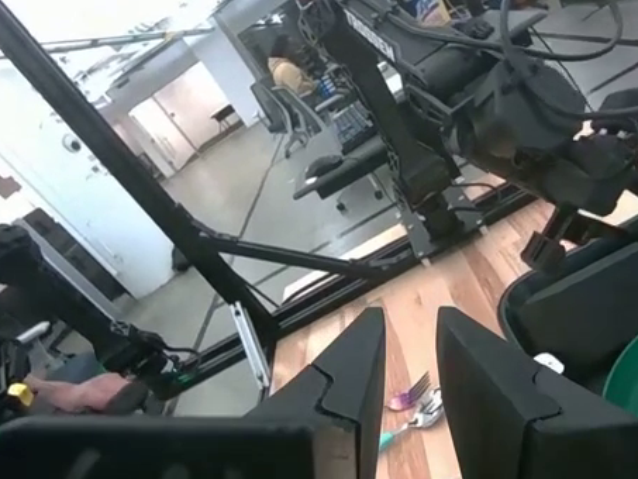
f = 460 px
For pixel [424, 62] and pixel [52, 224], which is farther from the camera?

Pixel [52, 224]

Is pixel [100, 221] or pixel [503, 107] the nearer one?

Pixel [503, 107]

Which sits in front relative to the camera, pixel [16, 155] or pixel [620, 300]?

Pixel [620, 300]

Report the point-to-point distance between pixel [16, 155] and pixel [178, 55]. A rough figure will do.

6 feet

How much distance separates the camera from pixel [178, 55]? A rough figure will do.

15 feet

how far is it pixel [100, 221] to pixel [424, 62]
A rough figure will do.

16 feet

